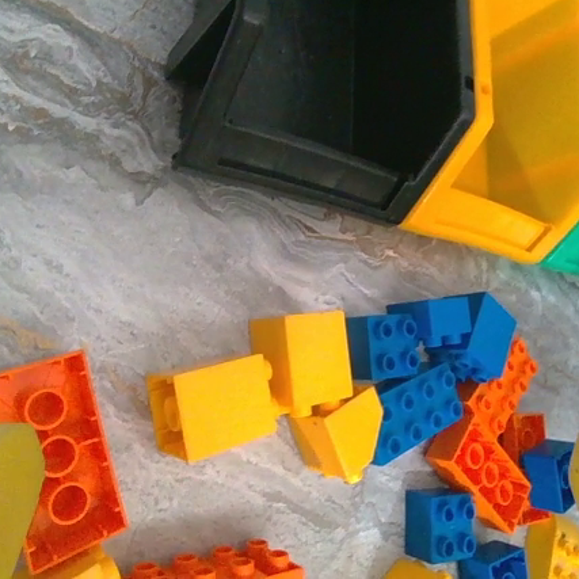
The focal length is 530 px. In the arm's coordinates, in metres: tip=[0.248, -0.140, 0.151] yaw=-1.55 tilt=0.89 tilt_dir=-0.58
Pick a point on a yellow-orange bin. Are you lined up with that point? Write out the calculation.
Yellow-orange bin: at (528, 168)
Where the gripper would land if lowered straight down: (98, 419)
Error right in the picture ~ 0.244 m
Error up in the picture ~ 0.149 m
Picture right, in the arm's axes = (cos(yaw), sin(yaw)) = (cos(-1.55), sin(-1.55)) = (0.021, -1.000)
Picture up, in the arm's axes = (-sin(yaw), cos(yaw)) = (1.000, 0.021)
Move = error right * picture right + error up * picture up = 0.244 * (0.021, -1.000) + 0.149 * (1.000, 0.021) = (0.154, -0.241) m
New position = tip + move = (0.248, -0.140) + (0.154, -0.241) = (0.402, -0.381) m
Length of the move = sqrt(0.154**2 + (-0.241)**2) = 0.286 m
Lined up (within 0.02 m)? 0.286 >= 0.02, so no
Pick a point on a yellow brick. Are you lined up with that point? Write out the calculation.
Yellow brick: at (305, 347)
Where the gripper would land if lowered straight down: (98, 419)
Error right in the picture ~ 0.074 m
Error up in the picture ~ 0.028 m
Picture right, in the arm's axes = (cos(yaw), sin(yaw)) = (cos(-1.55), sin(-1.55)) = (0.021, -1.000)
Picture up, in the arm's axes = (-sin(yaw), cos(yaw)) = (1.000, 0.021)
Move = error right * picture right + error up * picture up = 0.074 * (0.021, -1.000) + 0.028 * (1.000, 0.021) = (0.030, -0.073) m
New position = tip + move = (0.248, -0.140) + (0.030, -0.073) = (0.278, -0.213) m
Length of the move = sqrt(0.030**2 + (-0.073)**2) = 0.079 m
Lined up (within 0.02 m)? 0.079 >= 0.02, so no
